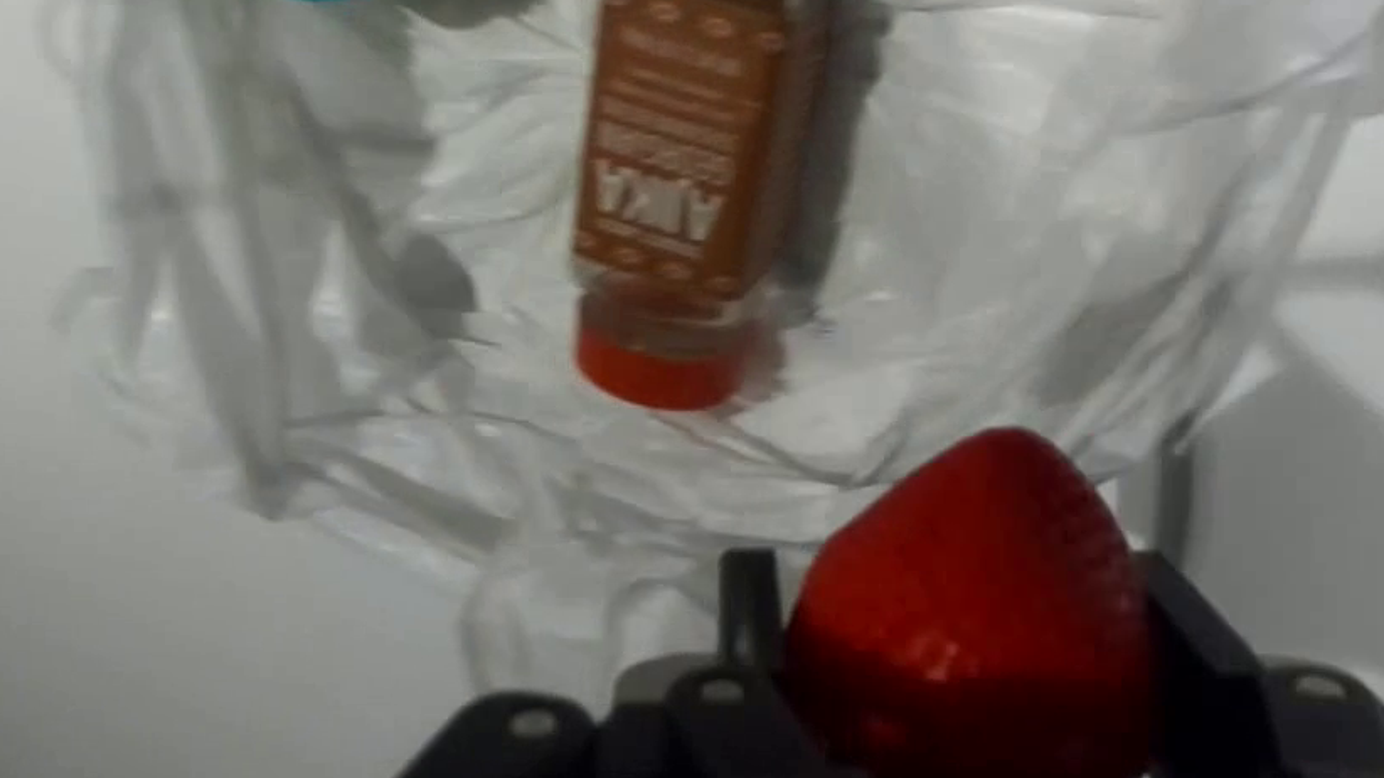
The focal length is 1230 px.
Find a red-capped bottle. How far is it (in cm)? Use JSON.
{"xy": [699, 122], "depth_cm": 26.0}
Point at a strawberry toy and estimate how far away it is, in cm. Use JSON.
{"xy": [979, 644], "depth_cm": 13.1}
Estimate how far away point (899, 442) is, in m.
0.313
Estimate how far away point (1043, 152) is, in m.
0.277
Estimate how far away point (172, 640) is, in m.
0.501
